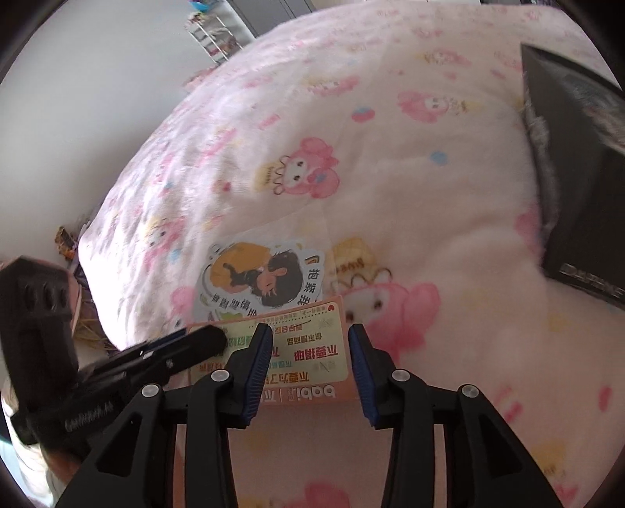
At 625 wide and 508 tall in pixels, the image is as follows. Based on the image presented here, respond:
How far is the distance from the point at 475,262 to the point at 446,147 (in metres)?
0.11

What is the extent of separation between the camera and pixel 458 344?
0.367 ft

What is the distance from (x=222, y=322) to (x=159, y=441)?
102 mm

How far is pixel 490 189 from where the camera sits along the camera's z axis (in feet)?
0.46

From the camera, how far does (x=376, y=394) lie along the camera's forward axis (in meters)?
0.07

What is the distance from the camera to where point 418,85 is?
0.22 m

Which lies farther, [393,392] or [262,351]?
[262,351]

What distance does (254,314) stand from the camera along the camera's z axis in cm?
14.2

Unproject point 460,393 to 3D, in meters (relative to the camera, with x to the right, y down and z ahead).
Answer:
(0.052, 0.043, 0.062)

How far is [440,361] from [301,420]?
8.9 cm

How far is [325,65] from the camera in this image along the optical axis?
13.14 inches

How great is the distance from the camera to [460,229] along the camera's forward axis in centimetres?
13.8

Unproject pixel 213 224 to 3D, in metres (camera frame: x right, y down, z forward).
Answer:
(-0.100, -0.045, 0.236)

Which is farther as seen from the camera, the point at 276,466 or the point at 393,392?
the point at 276,466

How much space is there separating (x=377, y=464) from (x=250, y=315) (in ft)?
0.39

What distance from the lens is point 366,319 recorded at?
0.463 ft

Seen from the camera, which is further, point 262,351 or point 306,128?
point 306,128
